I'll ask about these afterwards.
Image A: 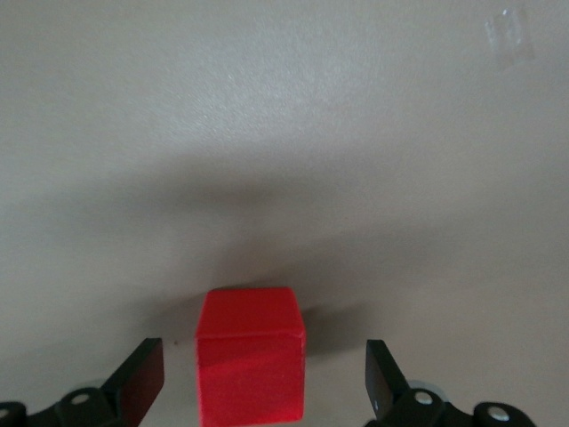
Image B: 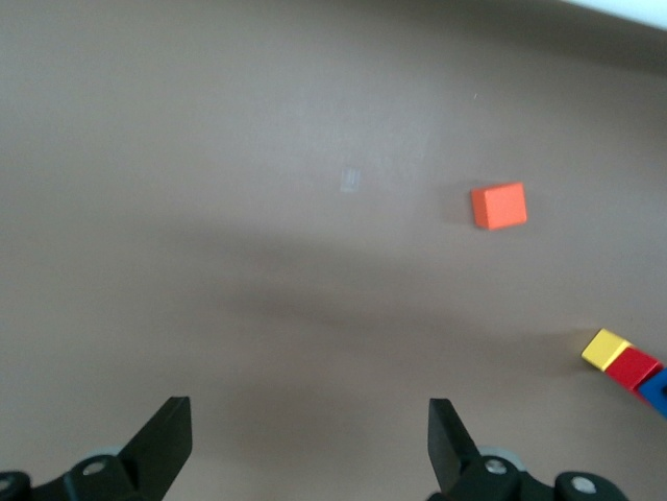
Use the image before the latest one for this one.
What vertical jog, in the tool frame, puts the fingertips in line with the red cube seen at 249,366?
Down 0.5cm
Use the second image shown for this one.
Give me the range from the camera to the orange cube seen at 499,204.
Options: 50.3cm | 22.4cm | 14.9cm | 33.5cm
50.3cm
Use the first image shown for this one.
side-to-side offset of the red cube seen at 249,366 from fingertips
Left 0.7cm
